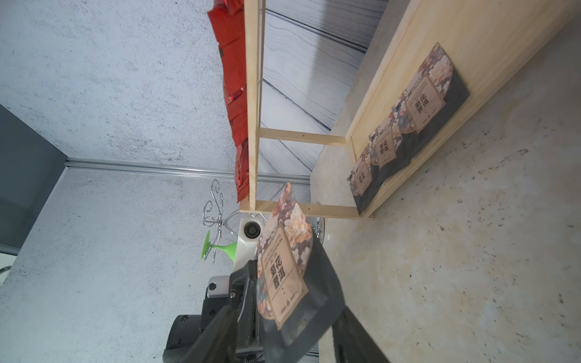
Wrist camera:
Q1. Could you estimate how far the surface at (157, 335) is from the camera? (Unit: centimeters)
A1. Depth: 60.5 centimeters.

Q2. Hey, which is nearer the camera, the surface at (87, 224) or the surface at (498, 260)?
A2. The surface at (498, 260), by the look of it.

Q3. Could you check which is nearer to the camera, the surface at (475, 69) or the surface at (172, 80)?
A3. The surface at (475, 69) is nearer.

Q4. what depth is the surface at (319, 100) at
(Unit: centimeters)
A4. I'd estimate 44.8 centimeters.

